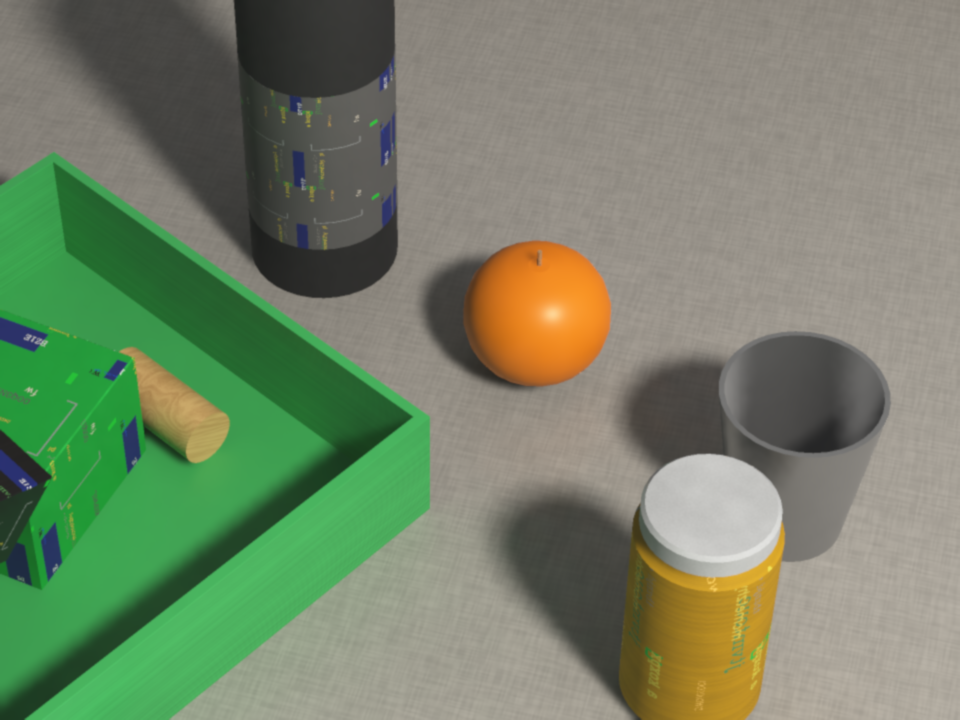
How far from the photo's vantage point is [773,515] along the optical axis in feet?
3.913

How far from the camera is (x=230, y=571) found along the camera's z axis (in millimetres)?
1253

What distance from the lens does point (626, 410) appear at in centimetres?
143.3

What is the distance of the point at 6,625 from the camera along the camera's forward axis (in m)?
1.318

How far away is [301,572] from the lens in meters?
1.308

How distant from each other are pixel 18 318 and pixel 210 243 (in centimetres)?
18.4

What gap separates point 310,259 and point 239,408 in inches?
4.03

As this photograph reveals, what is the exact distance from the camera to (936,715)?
4.236 feet

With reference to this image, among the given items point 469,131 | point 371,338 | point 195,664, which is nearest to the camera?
point 195,664

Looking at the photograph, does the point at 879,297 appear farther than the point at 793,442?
Yes

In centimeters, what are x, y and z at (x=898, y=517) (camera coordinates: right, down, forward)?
(22.9, 8.6, 138.1)

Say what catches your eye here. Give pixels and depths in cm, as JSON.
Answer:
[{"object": "cylinder", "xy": [177, 411], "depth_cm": 138.2}, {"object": "cup", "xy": [804, 415], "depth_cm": 136.8}]

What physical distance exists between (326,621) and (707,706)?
0.688 feet

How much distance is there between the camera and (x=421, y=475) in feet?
4.440

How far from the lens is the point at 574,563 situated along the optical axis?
135.6 centimetres

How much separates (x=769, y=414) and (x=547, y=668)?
188mm

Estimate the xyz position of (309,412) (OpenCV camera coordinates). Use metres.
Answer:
(-0.095, 0.029, 1.405)

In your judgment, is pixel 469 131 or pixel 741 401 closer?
pixel 741 401
